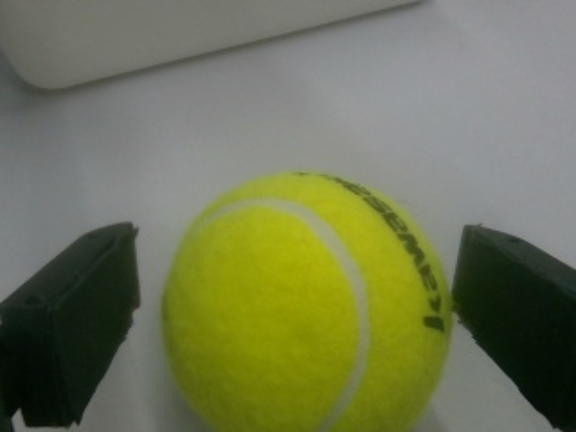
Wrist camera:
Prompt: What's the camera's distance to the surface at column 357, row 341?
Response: 6 cm.

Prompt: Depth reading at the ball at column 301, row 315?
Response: 6 cm.

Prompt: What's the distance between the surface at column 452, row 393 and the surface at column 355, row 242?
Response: 9 cm.

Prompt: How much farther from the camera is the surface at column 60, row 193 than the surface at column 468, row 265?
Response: 7 cm.

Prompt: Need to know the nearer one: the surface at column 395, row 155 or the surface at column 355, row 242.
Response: The surface at column 355, row 242.

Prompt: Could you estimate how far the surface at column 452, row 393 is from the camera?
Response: 12 cm.

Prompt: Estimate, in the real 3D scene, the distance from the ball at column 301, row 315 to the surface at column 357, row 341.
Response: 1 cm.

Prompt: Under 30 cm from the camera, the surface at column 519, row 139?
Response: Yep.

